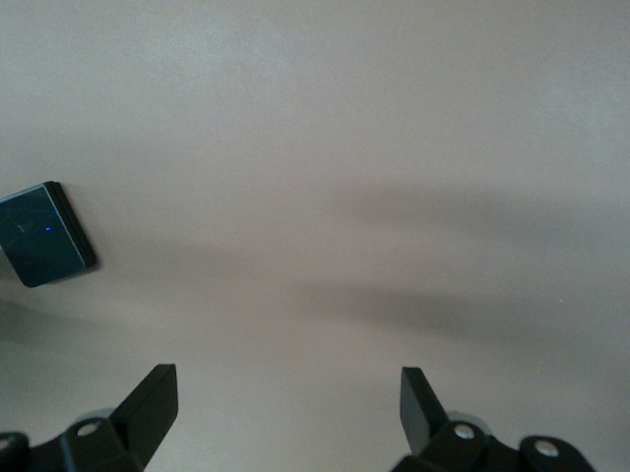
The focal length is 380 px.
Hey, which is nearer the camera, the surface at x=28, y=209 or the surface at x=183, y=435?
the surface at x=28, y=209
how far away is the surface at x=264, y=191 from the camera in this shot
32.3 cm
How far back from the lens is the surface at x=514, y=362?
33.9 cm
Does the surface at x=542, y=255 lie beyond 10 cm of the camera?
yes
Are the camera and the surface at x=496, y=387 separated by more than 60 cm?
no
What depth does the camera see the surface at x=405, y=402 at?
14.1 cm
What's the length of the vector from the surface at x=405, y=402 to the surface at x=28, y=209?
36.0 cm
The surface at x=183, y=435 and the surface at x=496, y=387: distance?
32.2 cm
